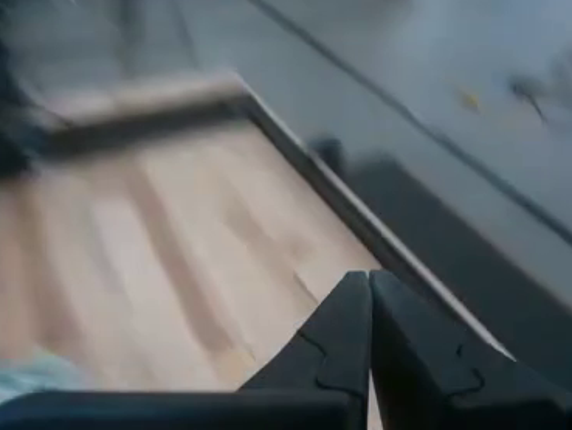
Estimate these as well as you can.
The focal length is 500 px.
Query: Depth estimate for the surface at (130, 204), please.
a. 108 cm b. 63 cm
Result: b
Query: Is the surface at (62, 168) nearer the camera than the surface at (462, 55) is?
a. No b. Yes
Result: b
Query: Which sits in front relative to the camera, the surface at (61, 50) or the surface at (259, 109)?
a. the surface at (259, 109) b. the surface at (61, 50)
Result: a
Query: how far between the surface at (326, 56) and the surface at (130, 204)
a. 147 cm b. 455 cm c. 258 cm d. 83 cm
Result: c
